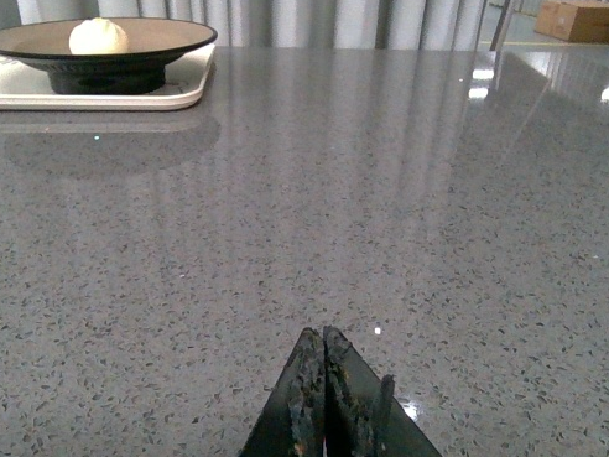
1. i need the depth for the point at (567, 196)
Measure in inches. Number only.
12.6
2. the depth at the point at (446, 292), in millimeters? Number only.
224
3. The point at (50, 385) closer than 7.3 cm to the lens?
nope
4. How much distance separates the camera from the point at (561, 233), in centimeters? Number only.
27.7
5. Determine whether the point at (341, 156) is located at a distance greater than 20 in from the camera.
nope
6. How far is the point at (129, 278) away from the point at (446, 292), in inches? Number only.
5.6
